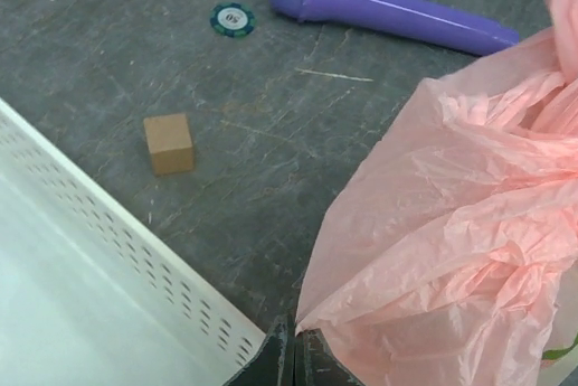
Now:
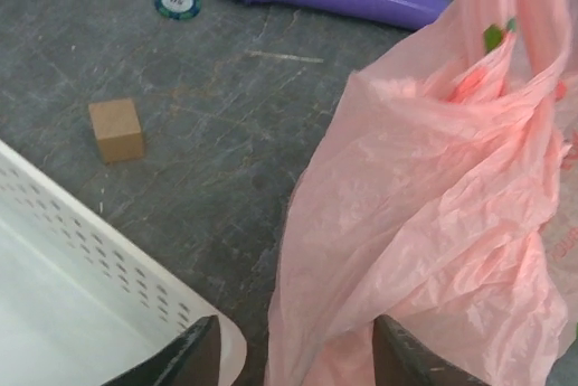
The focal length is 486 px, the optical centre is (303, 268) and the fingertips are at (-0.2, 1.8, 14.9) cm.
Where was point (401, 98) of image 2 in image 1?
[465, 120]
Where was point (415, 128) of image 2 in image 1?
[475, 150]
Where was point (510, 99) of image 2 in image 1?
out of view
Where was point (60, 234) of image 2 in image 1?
[112, 243]
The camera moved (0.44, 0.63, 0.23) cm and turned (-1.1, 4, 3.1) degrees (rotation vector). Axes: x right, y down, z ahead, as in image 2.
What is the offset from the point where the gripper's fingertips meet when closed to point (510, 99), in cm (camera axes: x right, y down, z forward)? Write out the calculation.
Same point in image 1: out of view, so can't triangulate
Estimated depth ≈ 15.1 cm
Right of the camera = (x − centre x) × depth / focal length = (510 − 303) × 15.1 / 486 = 6.4 cm
Down from the camera = (y − centre y) × depth / focal length = (99 − 268) × 15.1 / 486 = -5.3 cm
From the fingertips = (right, down, depth) − fingertips = (6.4, -5.3, 15.1) − (-0.2, 1.8, 14.9) = (6.6, -7.1, 0.2) cm
Is that point where the fingertips would close? no
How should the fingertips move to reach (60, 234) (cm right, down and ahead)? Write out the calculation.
Same point in image 1: (112, 243)
Lens distortion: small, but the point shifts too little to triangulate reliably
Estimated depth ≈ 28.6 cm
Right of the camera = (x − centre x) × depth / focal length = (60 − 303) × 28.6 / 486 = -14.3 cm
Down from the camera = (y − centre y) × depth / focal length = (234 − 268) × 28.6 / 486 = -2.0 cm
From the fingertips = (right, down, depth) − fingertips = (-14.3, -2.0, 28.6) − (-0.2, 1.8, 14.9) = (-14.1, -3.8, 13.7) cm
Is that point where the fingertips would close? no
